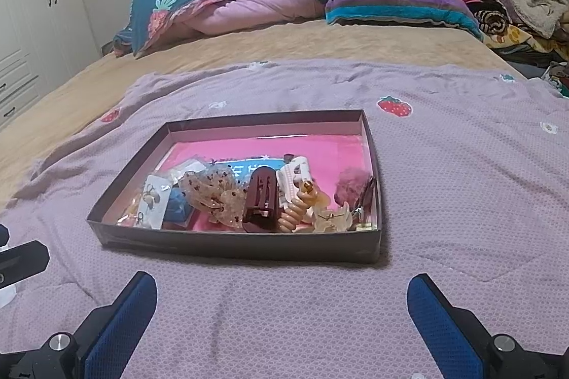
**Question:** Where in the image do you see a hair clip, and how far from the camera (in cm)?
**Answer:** x=260, y=200, 30cm

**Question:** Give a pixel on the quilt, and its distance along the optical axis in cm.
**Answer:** x=285, y=365, 20cm

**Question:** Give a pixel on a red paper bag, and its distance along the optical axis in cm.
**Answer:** The camera can't see the red paper bag from here.

